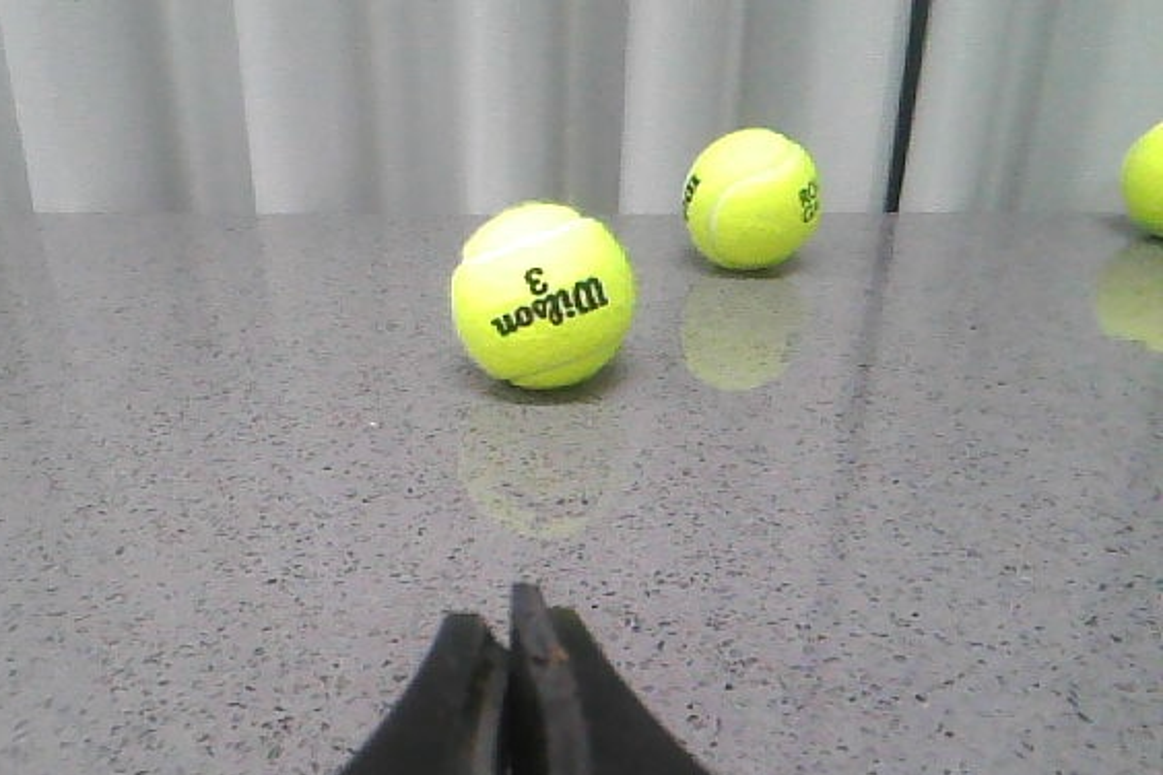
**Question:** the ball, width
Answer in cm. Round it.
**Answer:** 7 cm, roughly.

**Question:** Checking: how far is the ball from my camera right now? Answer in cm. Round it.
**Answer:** 36 cm, roughly.

